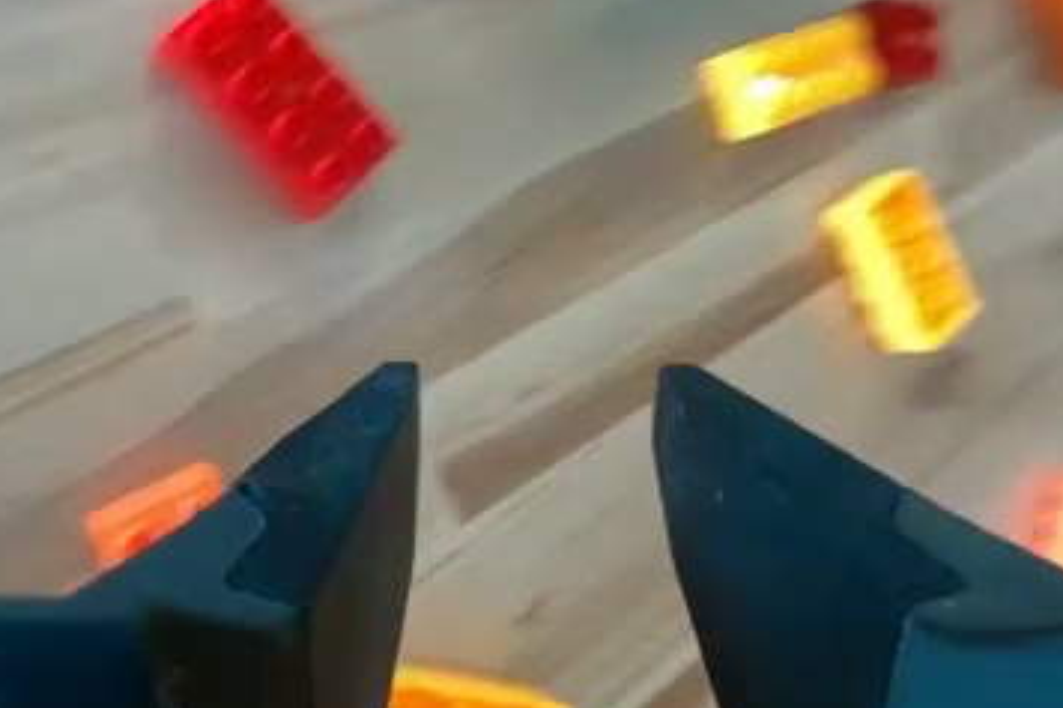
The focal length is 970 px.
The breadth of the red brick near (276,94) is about 4 centimetres.
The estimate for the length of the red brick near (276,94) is 6 centimetres.
